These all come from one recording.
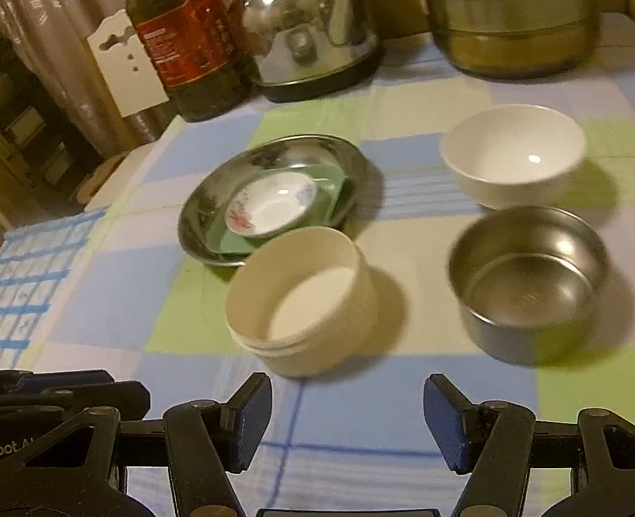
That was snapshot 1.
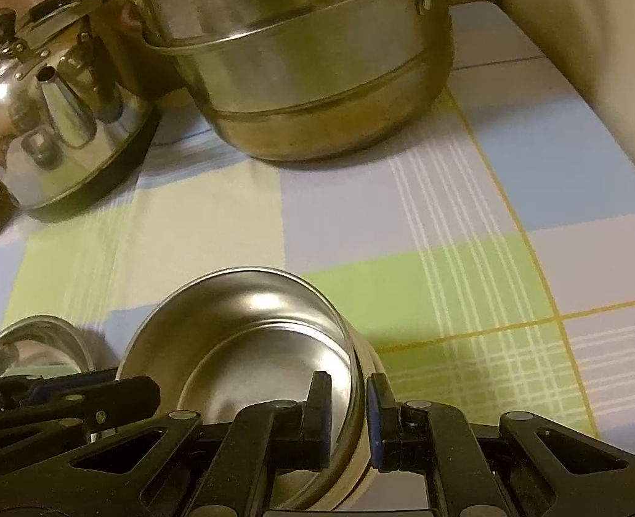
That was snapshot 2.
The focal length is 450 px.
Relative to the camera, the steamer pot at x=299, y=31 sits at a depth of 0.293 m.
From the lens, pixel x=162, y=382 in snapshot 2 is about 0.191 m away.
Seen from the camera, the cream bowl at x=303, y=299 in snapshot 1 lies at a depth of 0.405 m.
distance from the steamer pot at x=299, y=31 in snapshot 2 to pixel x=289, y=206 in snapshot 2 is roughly 0.149 m
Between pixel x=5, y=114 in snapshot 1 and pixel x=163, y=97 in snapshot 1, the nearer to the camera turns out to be pixel x=163, y=97 in snapshot 1.
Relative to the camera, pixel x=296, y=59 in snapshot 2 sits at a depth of 0.310 m.
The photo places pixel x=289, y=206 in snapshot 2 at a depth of 0.389 m.
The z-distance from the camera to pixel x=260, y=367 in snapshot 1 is 0.372 m.
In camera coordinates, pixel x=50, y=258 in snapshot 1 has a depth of 1.272 m.
